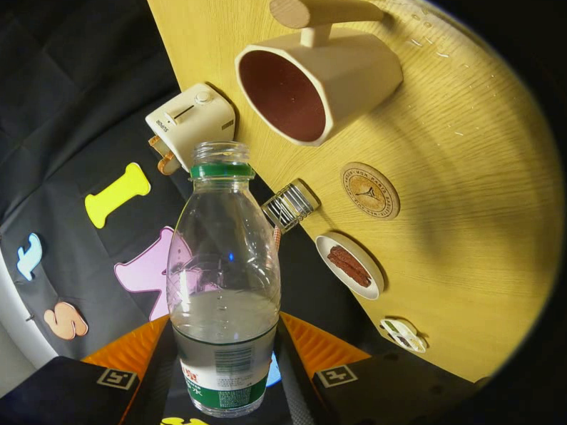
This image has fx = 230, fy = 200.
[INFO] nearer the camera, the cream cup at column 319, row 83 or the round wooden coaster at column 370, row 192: cream cup
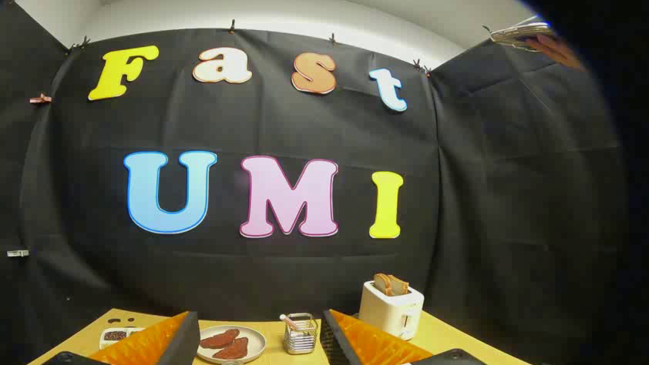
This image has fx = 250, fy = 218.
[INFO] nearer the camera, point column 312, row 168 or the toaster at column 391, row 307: toaster at column 391, row 307
